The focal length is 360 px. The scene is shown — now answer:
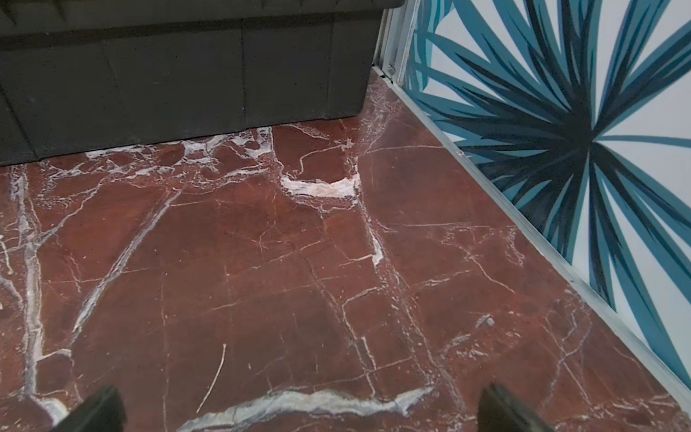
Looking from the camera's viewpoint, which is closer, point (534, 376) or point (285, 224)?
point (534, 376)

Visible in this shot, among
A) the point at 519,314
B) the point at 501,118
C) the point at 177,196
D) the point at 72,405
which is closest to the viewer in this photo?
the point at 72,405

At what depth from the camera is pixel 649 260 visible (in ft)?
0.929

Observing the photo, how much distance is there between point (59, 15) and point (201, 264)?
166 mm

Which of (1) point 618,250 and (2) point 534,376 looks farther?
(1) point 618,250

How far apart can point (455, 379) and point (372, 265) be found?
0.076 metres

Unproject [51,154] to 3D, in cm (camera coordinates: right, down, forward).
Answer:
(-23.9, -4.7, 26.3)

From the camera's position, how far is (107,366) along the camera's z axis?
18.1 centimetres

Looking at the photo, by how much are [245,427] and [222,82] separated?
225 millimetres

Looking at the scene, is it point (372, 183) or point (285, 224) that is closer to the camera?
point (285, 224)

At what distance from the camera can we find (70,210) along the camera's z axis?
0.789 ft

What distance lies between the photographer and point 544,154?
1.102 ft

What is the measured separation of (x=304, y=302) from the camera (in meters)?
0.223

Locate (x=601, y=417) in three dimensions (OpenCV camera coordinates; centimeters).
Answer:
(12.8, 9.5, 20.9)

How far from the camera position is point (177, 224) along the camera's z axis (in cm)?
24.6

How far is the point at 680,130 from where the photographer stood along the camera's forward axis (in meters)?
0.247

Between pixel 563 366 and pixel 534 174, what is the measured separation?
17.6cm

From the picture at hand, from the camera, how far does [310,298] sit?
0.739 feet

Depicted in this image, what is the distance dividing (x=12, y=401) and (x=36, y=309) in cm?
4.8

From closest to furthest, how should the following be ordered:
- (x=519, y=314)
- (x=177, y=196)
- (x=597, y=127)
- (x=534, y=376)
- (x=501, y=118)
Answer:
(x=534, y=376) → (x=519, y=314) → (x=177, y=196) → (x=597, y=127) → (x=501, y=118)

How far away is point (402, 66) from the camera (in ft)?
1.599

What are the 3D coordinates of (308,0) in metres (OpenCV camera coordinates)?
(-0.027, -0.140, 0.243)

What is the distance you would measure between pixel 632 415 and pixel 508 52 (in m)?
0.267
